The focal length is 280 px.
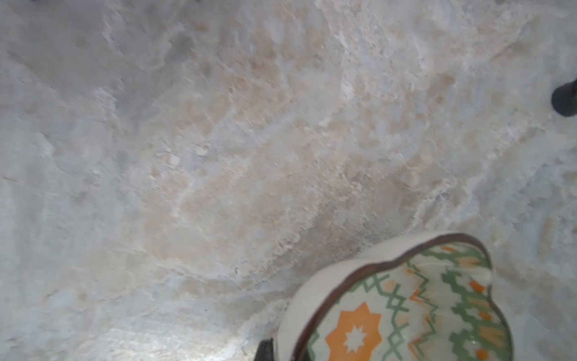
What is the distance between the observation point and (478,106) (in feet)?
0.503

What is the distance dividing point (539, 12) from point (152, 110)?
22.0 cm

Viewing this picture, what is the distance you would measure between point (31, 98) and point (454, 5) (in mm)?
244

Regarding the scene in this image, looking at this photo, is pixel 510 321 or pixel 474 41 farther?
pixel 474 41

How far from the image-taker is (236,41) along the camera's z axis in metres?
0.160

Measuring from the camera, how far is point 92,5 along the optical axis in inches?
6.48

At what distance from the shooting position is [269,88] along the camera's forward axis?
0.156 metres

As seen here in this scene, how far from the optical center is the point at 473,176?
0.487ft

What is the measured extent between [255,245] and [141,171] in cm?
7.4

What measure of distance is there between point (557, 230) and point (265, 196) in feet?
0.501

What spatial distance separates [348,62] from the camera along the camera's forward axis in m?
0.158

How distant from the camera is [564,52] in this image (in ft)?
0.514

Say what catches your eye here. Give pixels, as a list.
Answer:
- scalloped green-and-orange bowl (414, 335)

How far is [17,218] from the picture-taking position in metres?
0.149

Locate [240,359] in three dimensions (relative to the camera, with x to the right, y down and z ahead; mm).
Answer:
(-25, 87, 137)

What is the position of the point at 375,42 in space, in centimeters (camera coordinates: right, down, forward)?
(4.8, -7.1, 15.9)
